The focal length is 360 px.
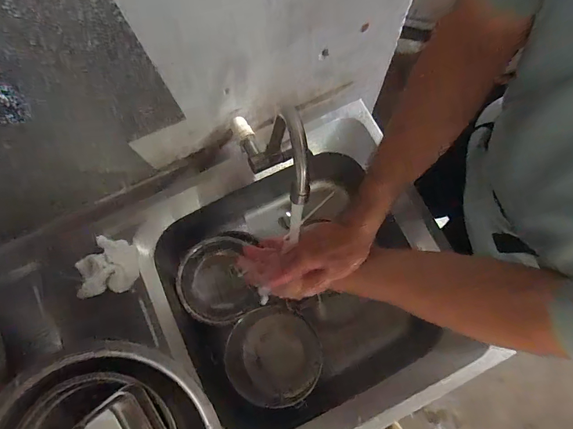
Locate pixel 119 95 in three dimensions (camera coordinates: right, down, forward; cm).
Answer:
(-19.8, -14.1, 42.3)

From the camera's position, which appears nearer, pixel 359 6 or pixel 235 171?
pixel 359 6

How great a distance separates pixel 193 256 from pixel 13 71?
0.419m

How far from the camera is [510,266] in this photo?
0.381 meters

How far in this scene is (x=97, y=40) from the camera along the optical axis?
349 mm

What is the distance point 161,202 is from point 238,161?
15.4 centimetres

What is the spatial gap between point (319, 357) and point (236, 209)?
13.64 inches

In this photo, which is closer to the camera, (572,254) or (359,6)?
(572,254)

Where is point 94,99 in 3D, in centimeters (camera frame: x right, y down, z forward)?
(-22.1, -13.3, 41.1)

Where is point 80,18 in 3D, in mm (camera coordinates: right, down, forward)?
(-186, -178, 323)

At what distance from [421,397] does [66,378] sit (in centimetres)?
52.8

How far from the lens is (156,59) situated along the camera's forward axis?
404 millimetres

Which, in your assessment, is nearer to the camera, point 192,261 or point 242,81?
point 242,81

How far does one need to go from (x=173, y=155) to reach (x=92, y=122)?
17.5 cm

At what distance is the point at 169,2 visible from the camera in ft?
1.138

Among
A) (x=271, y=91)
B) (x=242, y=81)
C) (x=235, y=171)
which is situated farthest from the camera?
(x=235, y=171)

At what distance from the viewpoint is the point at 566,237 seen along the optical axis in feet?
0.976

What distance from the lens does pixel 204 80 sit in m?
0.472

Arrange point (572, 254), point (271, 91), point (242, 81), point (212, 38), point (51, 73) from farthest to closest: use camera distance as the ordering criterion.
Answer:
1. point (271, 91)
2. point (242, 81)
3. point (212, 38)
4. point (51, 73)
5. point (572, 254)

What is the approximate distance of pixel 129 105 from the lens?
44.5 centimetres

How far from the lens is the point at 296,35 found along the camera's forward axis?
1.587 ft

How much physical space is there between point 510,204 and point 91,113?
486 millimetres

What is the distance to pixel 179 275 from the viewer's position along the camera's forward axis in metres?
0.678
